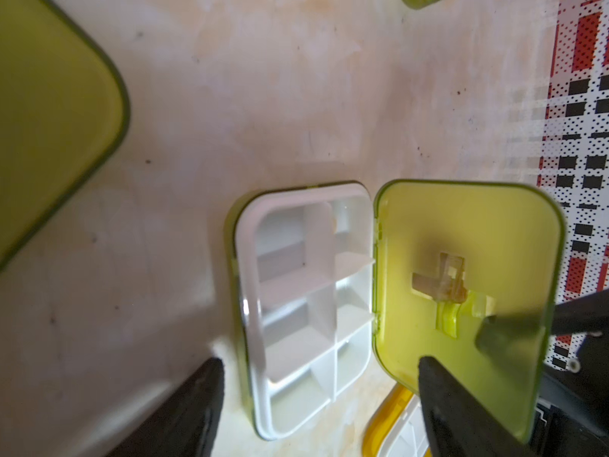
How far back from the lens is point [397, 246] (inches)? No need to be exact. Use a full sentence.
From the lens, point [397, 246] is about 5 in away.
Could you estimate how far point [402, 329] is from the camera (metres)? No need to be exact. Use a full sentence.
The distance from the camera to point [402, 329] is 0.14 m.
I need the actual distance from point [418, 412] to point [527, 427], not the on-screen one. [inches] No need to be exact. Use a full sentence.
Point [418, 412] and point [527, 427] are 4 in apart.
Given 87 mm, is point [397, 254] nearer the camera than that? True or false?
False.
